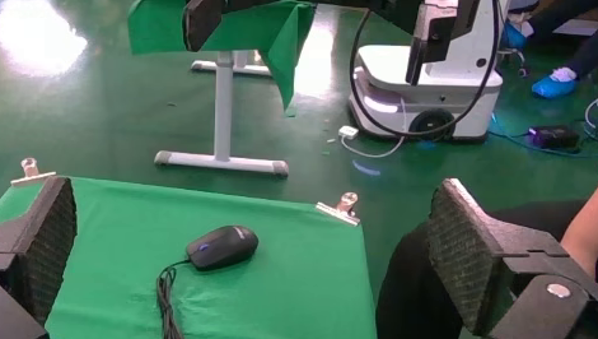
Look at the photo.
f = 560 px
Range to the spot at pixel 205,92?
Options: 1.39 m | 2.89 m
2.89 m
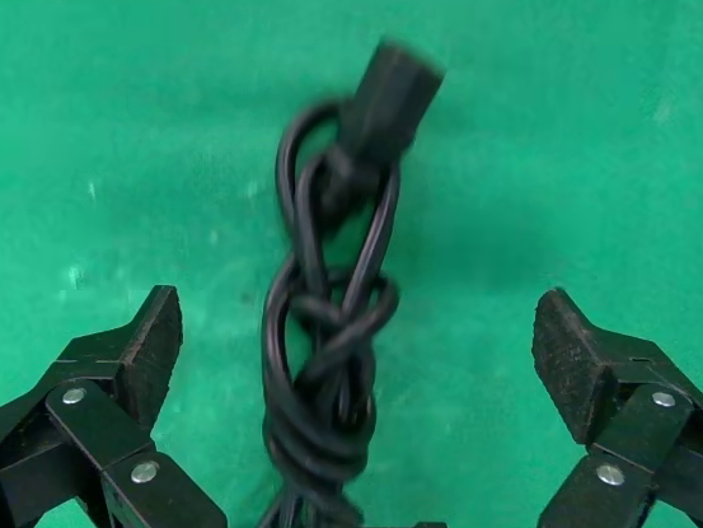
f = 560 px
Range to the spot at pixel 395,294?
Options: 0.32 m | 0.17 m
0.17 m
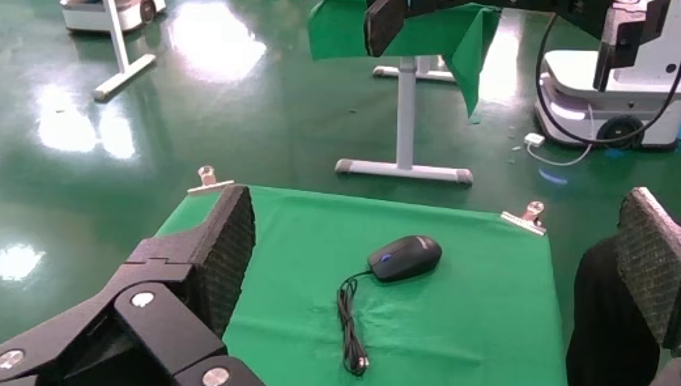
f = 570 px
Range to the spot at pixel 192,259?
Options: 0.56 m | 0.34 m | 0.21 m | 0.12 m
0.12 m
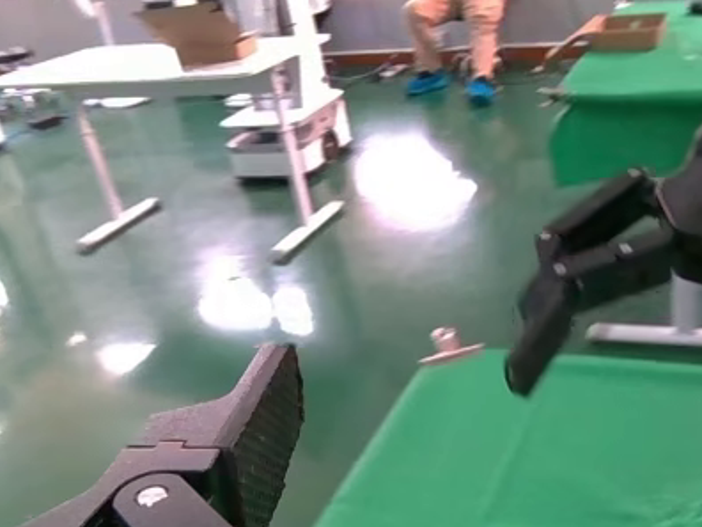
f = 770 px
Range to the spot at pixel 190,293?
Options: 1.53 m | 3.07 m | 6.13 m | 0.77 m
3.07 m
